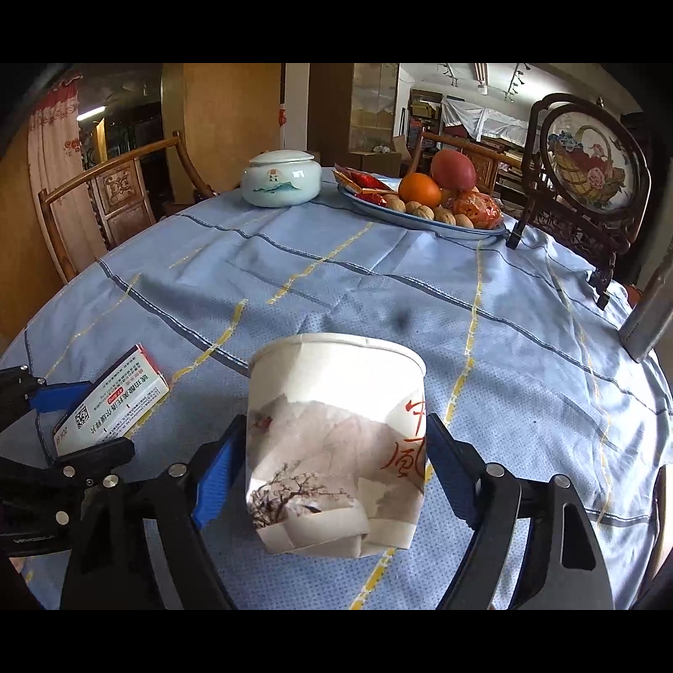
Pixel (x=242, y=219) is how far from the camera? around 320 mm
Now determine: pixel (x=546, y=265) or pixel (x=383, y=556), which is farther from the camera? pixel (x=546, y=265)
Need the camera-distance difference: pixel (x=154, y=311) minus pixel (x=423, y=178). around -136 mm
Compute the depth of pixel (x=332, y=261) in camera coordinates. around 242 mm
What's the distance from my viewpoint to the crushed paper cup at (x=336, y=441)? around 81 mm
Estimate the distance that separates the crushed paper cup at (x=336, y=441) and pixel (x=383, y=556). around 67 mm
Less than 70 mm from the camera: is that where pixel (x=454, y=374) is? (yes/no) no
